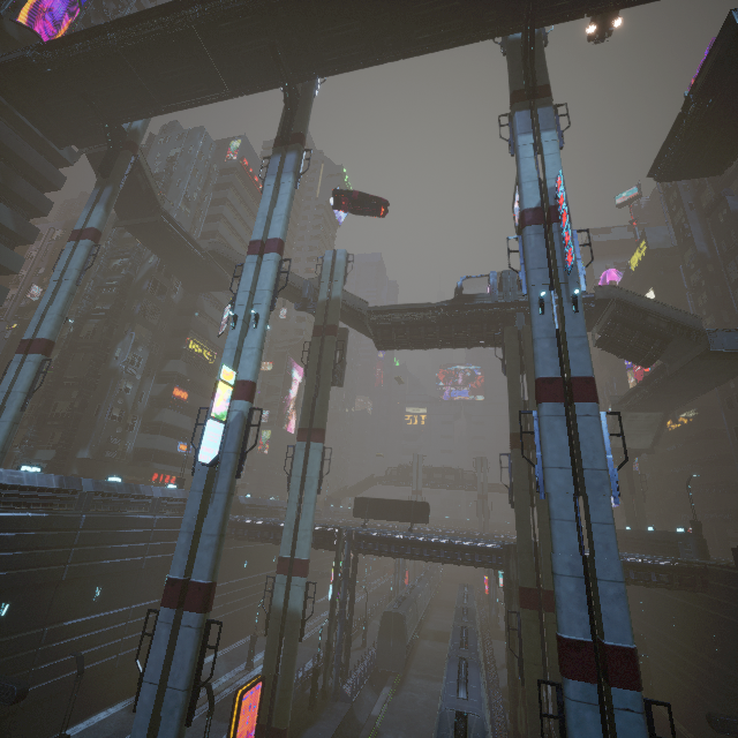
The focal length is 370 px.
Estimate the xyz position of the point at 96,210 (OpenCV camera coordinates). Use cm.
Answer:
(-2045, -1189, 2767)

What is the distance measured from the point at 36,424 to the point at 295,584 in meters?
31.3

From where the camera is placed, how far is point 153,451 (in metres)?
40.5

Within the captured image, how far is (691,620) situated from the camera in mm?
27859

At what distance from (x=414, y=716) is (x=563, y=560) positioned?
26.5m

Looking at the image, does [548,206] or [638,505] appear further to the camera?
[638,505]

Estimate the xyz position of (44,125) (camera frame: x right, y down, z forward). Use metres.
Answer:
(-26.36, -19.81, 29.97)

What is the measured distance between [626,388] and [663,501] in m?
19.6

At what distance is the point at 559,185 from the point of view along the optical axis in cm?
1736

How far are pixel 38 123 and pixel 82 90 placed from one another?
5785 mm

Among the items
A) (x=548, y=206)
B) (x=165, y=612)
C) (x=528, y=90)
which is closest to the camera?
(x=165, y=612)

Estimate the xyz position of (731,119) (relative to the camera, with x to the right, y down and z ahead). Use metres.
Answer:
(25.43, -17.51, 25.88)

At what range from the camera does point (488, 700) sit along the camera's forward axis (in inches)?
1188

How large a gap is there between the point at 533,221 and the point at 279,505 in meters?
44.0

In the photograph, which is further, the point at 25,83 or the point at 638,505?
the point at 638,505

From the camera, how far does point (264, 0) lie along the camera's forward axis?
71.8ft

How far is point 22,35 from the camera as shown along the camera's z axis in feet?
99.9

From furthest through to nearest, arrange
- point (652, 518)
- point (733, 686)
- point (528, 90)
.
point (652, 518), point (733, 686), point (528, 90)

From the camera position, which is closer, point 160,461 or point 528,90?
point 528,90

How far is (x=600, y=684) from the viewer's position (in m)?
11.7

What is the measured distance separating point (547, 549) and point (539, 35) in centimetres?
3152

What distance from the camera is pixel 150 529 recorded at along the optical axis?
28.0m

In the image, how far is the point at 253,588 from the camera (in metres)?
41.1
